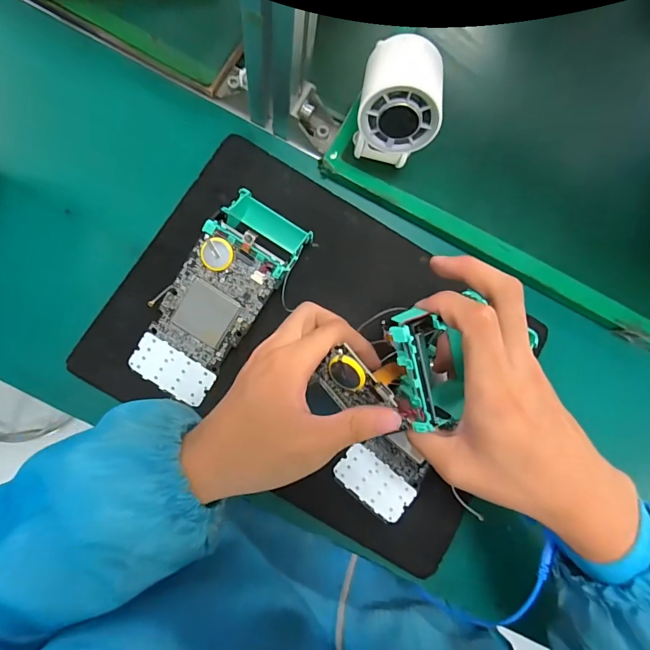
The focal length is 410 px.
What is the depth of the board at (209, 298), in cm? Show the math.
Opposite edges: (273, 210), (152, 384)
True size ≈ 16.9 cm
Size in the image = √((273 − 152)² + (384 − 210)²) = 212 px
Depth = focal length × true size ÷ size in the image = 410 × 16.9 ÷ 212 = 32.7 cm
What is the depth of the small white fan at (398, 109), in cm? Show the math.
Opposite edges: (416, 34), (393, 166)
True size ≈ 10.9 cm
Size in the image = √((416 − 393)² + (166 − 34)²) = 134 px
Depth = focal length × true size ÷ size in the image = 410 × 10.9 ÷ 134 = 33.4 cm
